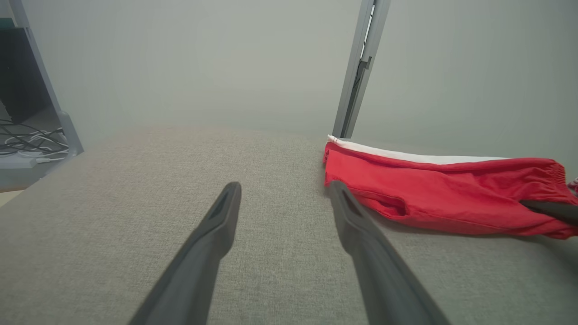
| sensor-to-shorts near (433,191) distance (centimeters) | 26.9 |
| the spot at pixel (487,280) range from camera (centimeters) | 19.9 |
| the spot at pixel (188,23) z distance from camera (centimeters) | 58.8 |
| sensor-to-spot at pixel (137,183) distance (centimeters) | 27.0 |
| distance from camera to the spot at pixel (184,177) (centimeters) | 28.4 |
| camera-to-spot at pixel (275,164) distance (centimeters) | 32.6 |
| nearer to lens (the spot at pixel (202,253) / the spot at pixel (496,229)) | spot at pixel (202,253) |
